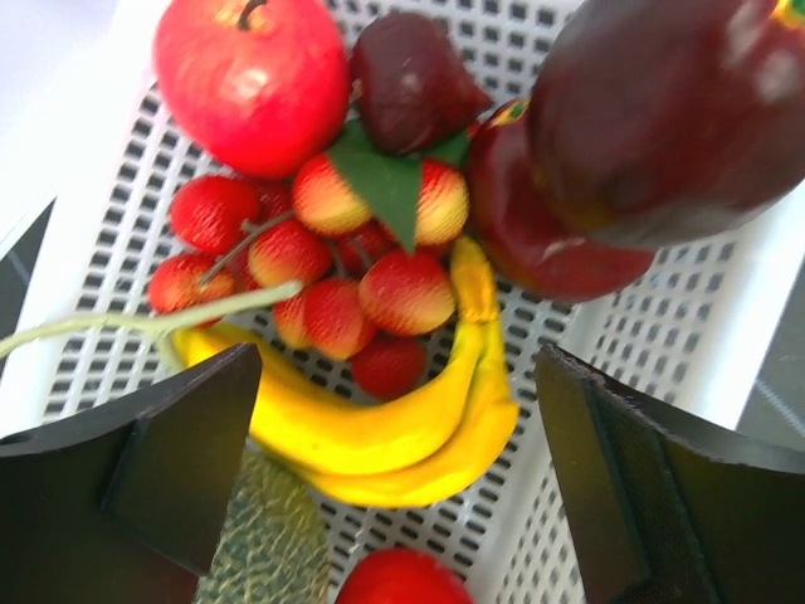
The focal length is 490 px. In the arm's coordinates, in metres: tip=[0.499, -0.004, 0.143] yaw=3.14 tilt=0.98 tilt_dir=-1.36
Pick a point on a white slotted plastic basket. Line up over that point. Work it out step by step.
White slotted plastic basket: pixel (683, 334)
Going straight down, the gripper lands at: (441, 354)
Gap right in the picture ≈ 0.089 m
Gap up in the picture ≈ 0.009 m
Picture right, in the arm's axes = (cos(yaw), sin(yaw)) = (cos(3.14), sin(3.14)) = (-1.000, 0.002)
Picture up, in the arm's axes = (-sin(yaw), cos(yaw)) = (-0.002, -1.000)
Move = gap right × picture right + gap up × picture up = 0.089 × (-1.000, 0.002) + 0.009 × (-0.002, -1.000) = (-0.089, -0.009) m
New position = tip + move = (0.499, -0.004) + (-0.089, -0.009) = (0.410, -0.013) m
Distance to move = √((-0.089)² + (-0.009)²) = 0.089 m
Lined up before the move (within 0.02 m)? 0.089 ≥ 0.02, so no
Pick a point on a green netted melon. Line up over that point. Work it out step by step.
Green netted melon: pixel (269, 560)
Going straight down, the gripper lands at: (441, 354)
Gap right in the picture ≈ -0.048 m
Gap up in the picture ≈ -0.070 m
Picture right, in the arm's axes = (cos(yaw), sin(yaw)) = (cos(3.14), sin(3.14)) = (-1.000, 0.002)
Picture up, in the arm's axes = (-sin(yaw), cos(yaw)) = (-0.002, -1.000)
Move = gap right × picture right + gap up × picture up = -0.048 × (-1.000, 0.002) + (-0.070) × (-0.002, -1.000) = (0.048, 0.070) m
New position = tip + move = (0.499, -0.004) + (0.048, 0.070) = (0.547, 0.066) m
Distance to move = √(0.048² + 0.070²) = 0.085 m
Lined up before the move (within 0.02 m)? 0.085 ≥ 0.02, so no
